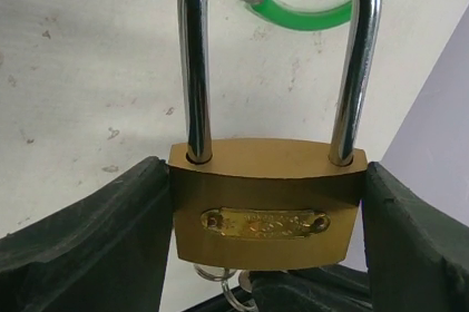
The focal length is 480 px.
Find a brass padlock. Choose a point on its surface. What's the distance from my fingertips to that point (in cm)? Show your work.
Where the fingertips would meet: pixel (264, 167), depth ≈ 14.9 cm
Brass padlock: pixel (265, 191), depth ≈ 12.5 cm
Forward = object depth − fingertip depth = 12.5 − 14.9 = -2.4 cm
Right of the fingertips ≈ 0.1 cm
Down from the fingertips ≈ 0.3 cm
Straight-line distance = √(forward² + right² + down²) = √((-2.4)² + 0.1² + 0.3²) = 2.4 cm
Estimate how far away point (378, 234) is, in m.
0.11
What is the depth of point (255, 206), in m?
0.13
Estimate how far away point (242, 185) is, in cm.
12.5
